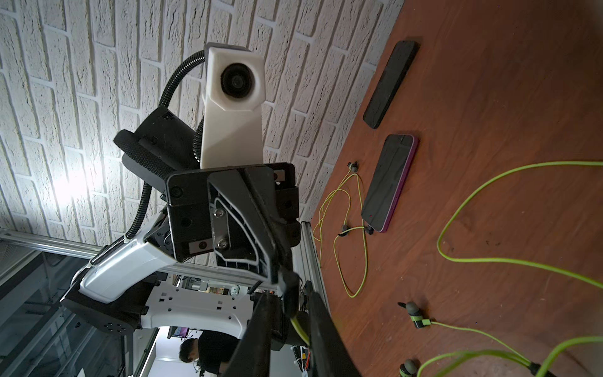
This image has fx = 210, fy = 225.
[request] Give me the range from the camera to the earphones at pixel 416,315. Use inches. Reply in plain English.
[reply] Along the camera's viewing axis, the earphones at pixel 416,315 is 9.2 inches out.
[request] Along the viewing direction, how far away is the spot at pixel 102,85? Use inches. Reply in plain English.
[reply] The camera is separated from the spot at pixel 102,85 by 20.3 inches.
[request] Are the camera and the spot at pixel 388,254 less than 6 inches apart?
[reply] No.
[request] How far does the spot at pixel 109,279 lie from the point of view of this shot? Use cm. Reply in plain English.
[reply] From the viewpoint of this photo, the spot at pixel 109,279 is 30.3 centimetres away.
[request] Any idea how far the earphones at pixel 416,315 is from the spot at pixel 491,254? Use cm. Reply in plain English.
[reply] distance from the earphones at pixel 416,315 to the spot at pixel 491,254 is roughly 9.9 centimetres
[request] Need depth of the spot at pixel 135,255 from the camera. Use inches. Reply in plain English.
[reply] The spot at pixel 135,255 appears at a camera distance of 11.2 inches.
